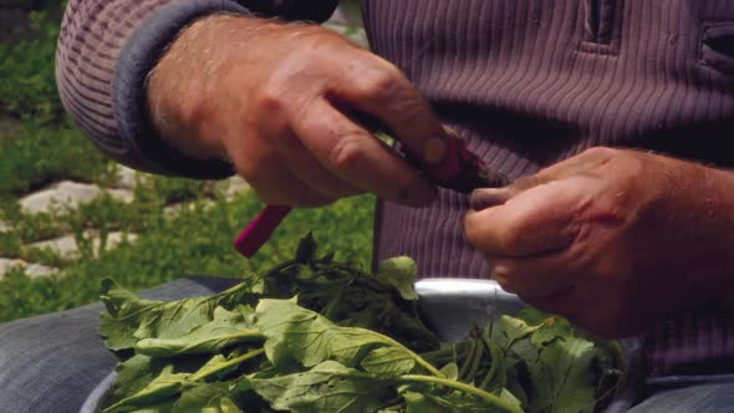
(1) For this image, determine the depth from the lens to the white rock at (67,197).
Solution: roughly 85.0 in
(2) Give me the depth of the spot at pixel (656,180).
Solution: roughly 37.0 in
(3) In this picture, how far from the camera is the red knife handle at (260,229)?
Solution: roughly 41.8 in
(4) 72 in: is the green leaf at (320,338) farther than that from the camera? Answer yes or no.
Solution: no
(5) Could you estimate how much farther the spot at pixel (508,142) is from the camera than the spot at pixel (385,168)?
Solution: roughly 9.4 in
